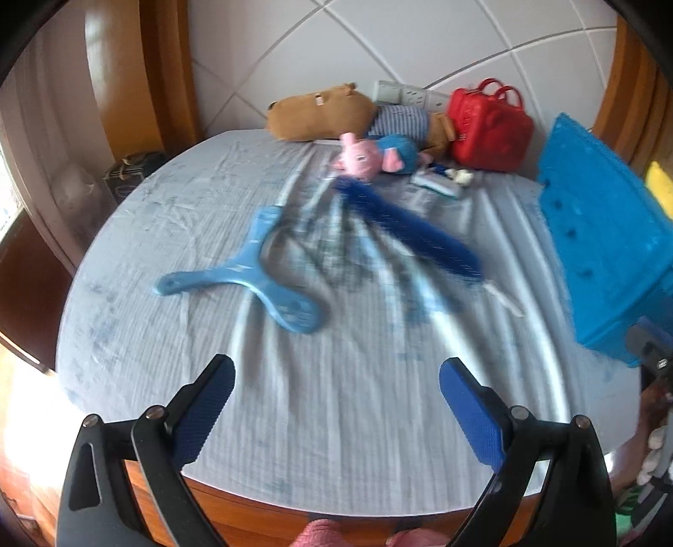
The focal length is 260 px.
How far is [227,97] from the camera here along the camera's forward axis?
0.704 meters

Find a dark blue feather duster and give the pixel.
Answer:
(408, 227)

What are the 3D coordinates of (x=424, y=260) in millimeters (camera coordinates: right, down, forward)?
(145, -23, 415)

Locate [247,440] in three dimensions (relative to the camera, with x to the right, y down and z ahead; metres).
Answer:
(-0.100, 0.186, 0.235)

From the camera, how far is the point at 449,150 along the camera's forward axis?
2.098ft

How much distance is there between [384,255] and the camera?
16.34 inches

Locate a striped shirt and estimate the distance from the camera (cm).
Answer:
(402, 124), 57.8 cm

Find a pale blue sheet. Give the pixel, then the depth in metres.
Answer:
[336,401], 0.273 metres

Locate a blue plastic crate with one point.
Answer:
[607,235]

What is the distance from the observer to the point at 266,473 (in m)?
0.213

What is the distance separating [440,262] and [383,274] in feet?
0.350

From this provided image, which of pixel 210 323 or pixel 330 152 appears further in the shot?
pixel 330 152

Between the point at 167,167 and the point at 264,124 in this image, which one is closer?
the point at 167,167

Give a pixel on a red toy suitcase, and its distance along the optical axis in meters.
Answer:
(488,125), 0.518 meters

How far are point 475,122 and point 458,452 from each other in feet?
2.319

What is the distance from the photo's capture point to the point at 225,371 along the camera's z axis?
9.9cm

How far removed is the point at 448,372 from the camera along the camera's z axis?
0.100 metres

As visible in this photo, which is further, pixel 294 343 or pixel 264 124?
pixel 264 124

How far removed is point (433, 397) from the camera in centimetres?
27.7

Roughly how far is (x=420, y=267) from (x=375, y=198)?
15.4 centimetres

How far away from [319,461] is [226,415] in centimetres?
11.9

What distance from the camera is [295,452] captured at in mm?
232

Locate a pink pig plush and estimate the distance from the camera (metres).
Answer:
(370, 157), 0.518 metres
